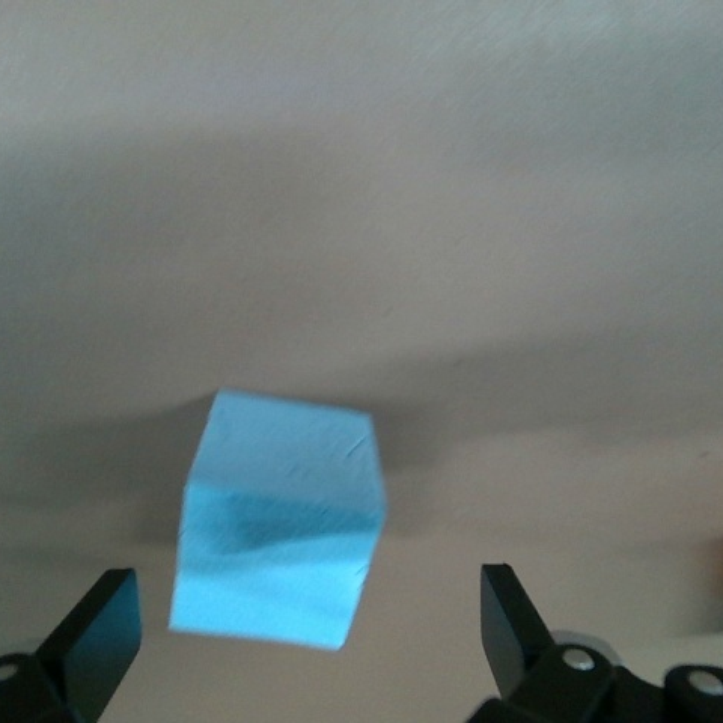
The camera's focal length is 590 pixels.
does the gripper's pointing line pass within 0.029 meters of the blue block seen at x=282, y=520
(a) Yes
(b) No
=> a
